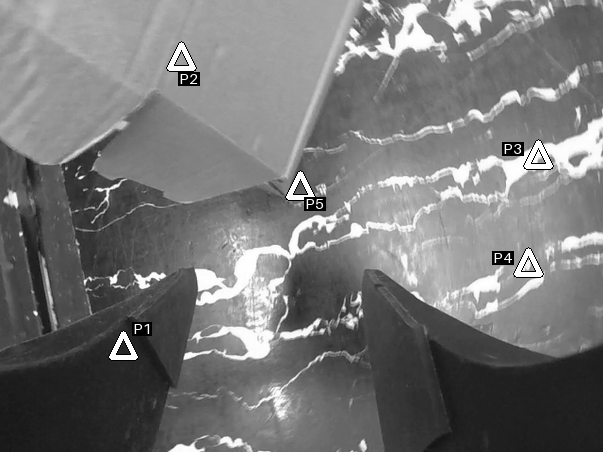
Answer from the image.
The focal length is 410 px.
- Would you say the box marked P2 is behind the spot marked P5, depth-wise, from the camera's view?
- no
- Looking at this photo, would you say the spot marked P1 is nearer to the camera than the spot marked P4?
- yes
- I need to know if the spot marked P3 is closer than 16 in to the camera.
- yes
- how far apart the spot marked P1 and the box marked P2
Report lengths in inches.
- 3.3 in
